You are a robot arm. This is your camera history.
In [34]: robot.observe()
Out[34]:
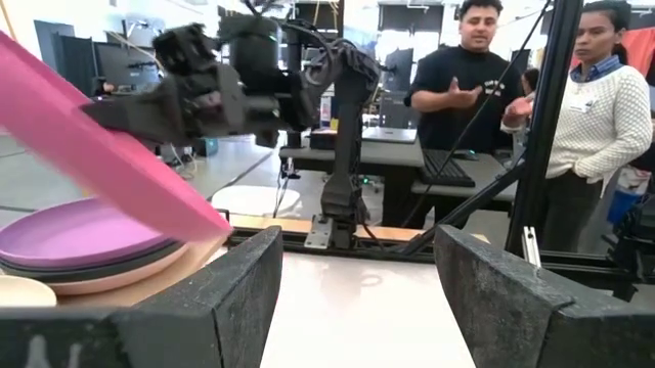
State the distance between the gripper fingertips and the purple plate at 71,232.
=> about 43.7cm
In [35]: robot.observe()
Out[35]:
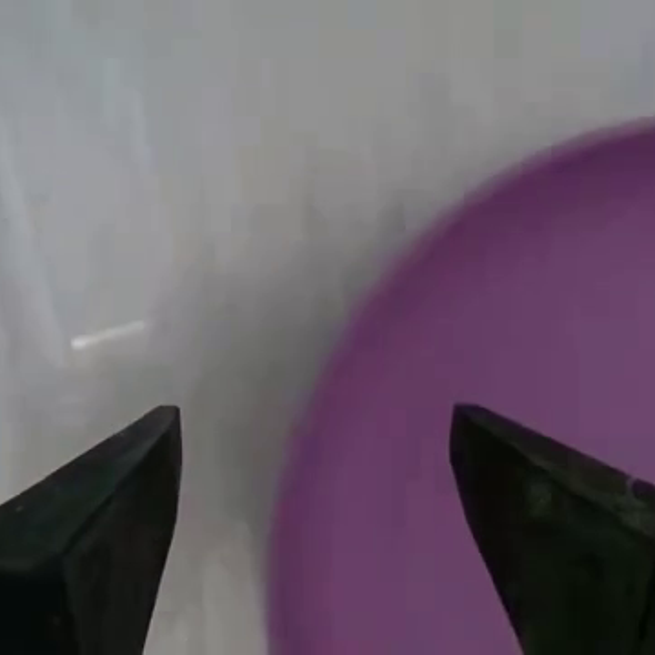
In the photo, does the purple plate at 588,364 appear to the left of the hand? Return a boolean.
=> false
